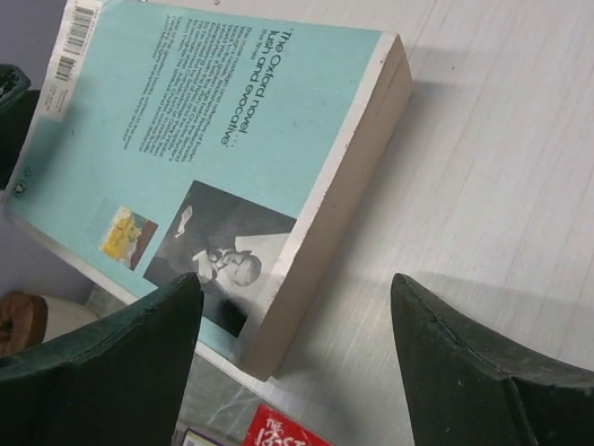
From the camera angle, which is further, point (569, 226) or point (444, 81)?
point (444, 81)

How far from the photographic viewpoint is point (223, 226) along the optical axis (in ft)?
0.545

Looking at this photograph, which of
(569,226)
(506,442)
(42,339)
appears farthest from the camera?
(42,339)

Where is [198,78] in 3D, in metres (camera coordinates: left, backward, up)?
(0.044, -0.198, 0.064)

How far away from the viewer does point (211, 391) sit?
1.900 ft

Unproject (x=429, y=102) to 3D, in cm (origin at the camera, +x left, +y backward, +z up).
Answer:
(-5.1, -17.0, 4.7)

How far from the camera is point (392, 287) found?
0.148 m

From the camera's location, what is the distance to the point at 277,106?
0.563ft

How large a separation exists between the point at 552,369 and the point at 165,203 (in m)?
0.153

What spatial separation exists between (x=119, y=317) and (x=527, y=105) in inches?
5.71

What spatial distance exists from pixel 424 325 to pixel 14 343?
0.700 m

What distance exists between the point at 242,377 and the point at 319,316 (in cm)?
3.8

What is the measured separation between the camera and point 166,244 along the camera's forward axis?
0.176 metres

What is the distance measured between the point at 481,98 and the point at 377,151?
1.66 inches

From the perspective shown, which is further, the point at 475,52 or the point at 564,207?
the point at 475,52

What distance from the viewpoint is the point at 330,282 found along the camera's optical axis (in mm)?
163

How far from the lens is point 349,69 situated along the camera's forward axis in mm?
161

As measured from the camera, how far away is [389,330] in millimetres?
147

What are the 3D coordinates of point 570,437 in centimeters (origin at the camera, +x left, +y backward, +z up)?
(-3.1, -4.9, -2.5)

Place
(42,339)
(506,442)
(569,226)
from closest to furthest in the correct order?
1. (506,442)
2. (569,226)
3. (42,339)

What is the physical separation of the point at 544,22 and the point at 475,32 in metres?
0.024

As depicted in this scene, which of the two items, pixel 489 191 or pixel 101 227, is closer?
pixel 489 191

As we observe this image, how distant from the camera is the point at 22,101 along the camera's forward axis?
0.897ft
